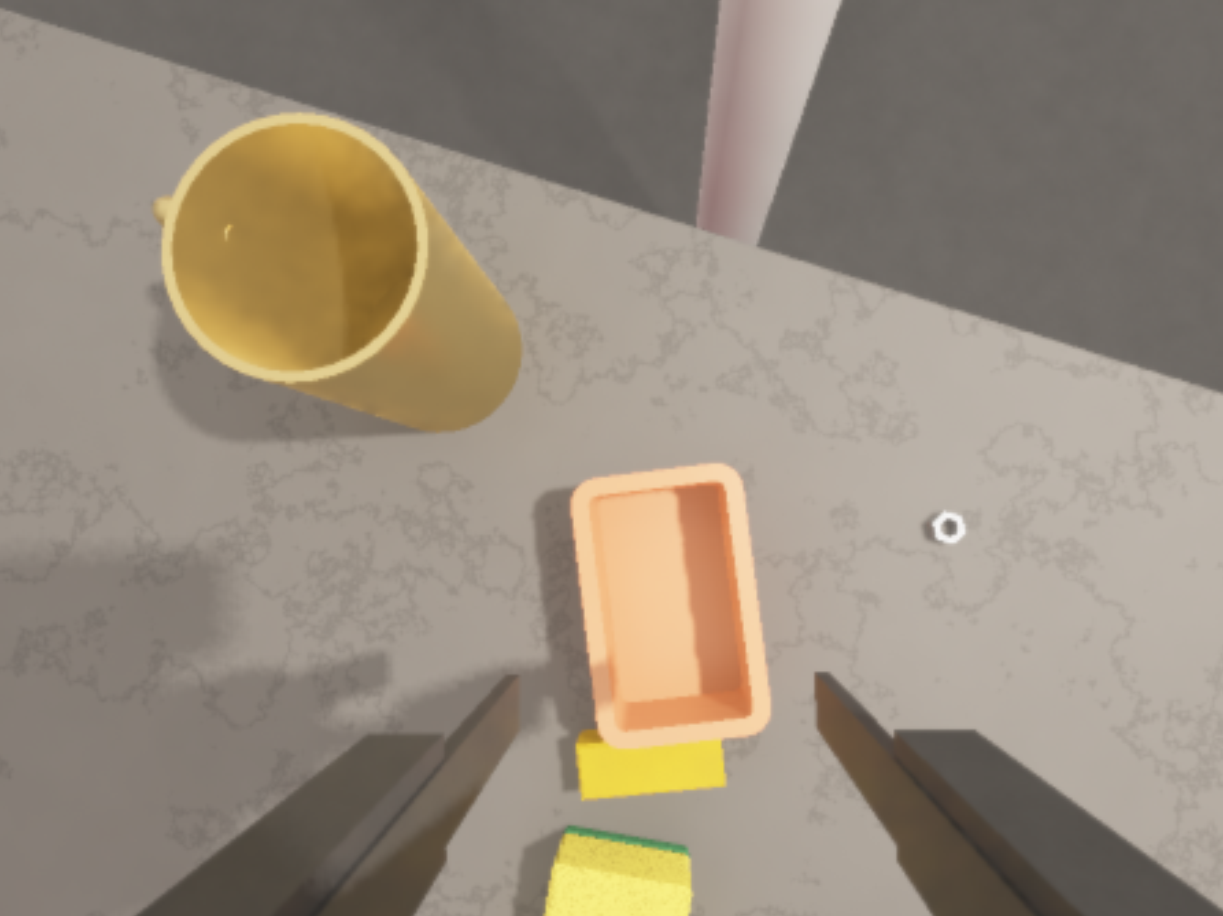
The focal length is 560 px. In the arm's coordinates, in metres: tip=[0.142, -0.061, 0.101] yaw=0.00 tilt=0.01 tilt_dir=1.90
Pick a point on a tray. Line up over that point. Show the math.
Tray: pixel (670, 607)
Where the gripper would land: (665, 614)
Gap right in the image ≈ 0.002 m
Gap up in the image ≈ 0.003 m
Image right, in the arm's axes = (cos(yaw), sin(yaw)) = (cos(0.00), sin(0.00)) = (1.000, 0.000)
Image up, in the arm's axes = (-sin(yaw), cos(yaw)) = (0.000, 1.000)
Move = gap right × image right + gap up × image up = 0.002 × (1.000, 0.000) + 0.003 × (0.000, 1.000) = (0.002, 0.003) m
Goal = tip + move = (0.142, -0.061) + (0.002, 0.003) = (0.144, -0.058) m
Distance to move = √(0.002² + 0.003²) = 0.004 m
Already lined up (within 0.02 m)? 0.004 < 0.02, so yes
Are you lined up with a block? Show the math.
Block: pixel (645, 766)
Where the gripper would land: (665, 614)
Gap right in the image ≈ -0.010 m
Gap up in the image ≈ -0.062 m
Image right, in the arm's axes = (cos(yaw), sin(yaw)) = (cos(0.00), sin(0.00)) = (1.000, 0.000)
Image up, in the arm's axes = (-sin(yaw), cos(yaw)) = (0.000, 1.000)
Move = gap right × image right + gap up × image up = -0.010 × (1.000, 0.000) + (-0.062) × (0.000, 1.000) = (-0.010, -0.062) m
Goal = tip + move = (0.142, -0.061) + (-0.010, -0.062) = (0.132, -0.123) m
Distance to move = √((-0.010)² + (-0.062)²) = 0.063 m
Lined up (within 0.02 m)? 0.063 ≥ 0.02, so no
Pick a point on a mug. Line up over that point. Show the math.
Mug: pixel (330, 272)
Where the gripper would land: (665, 614)
Gap right in the image ≈ -0.136 m
Gap up in the image ≈ 0.148 m
Image right, in the arm's axes = (cos(yaw), sin(yaw)) = (cos(0.00), sin(0.00)) = (1.000, 0.000)
Image up, in the arm's axes = (-sin(yaw), cos(yaw)) = (0.000, 1.000)
Move = gap right × image right + gap up × image up = -0.136 × (1.000, 0.000) + 0.148 × (0.000, 1.000) = (-0.136, 0.148) m
Goal = tip + move = (0.142, -0.061) + (-0.136, 0.148) = (0.006, 0.087) m
Distance to move = √((-0.136)² + 0.148²) = 0.201 m
Already lined up (within 0.02 m)? 0.201 ≥ 0.02, so no
